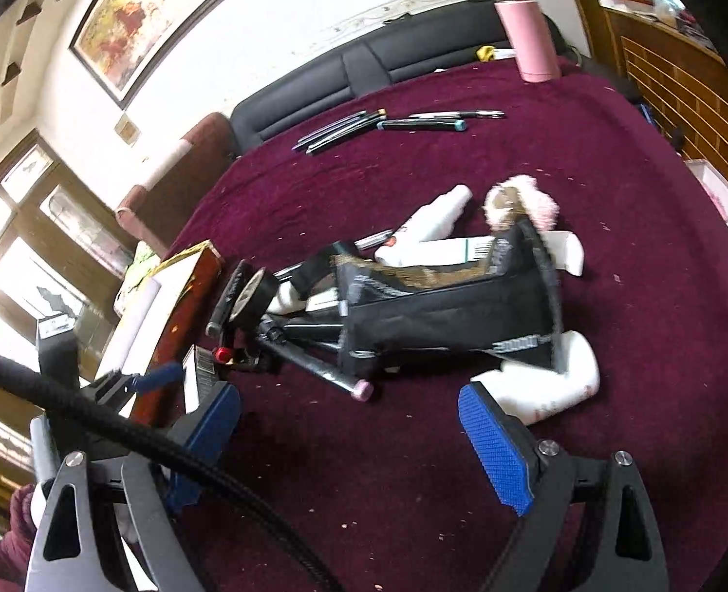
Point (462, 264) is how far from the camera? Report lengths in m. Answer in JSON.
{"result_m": 0.157}

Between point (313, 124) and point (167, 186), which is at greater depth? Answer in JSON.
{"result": "point (167, 186)"}

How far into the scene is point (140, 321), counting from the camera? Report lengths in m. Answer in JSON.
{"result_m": 0.418}

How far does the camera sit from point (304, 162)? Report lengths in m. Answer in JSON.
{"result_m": 0.456}

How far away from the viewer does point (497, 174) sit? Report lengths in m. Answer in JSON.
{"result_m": 0.236}

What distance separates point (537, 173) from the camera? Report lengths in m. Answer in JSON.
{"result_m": 0.214}

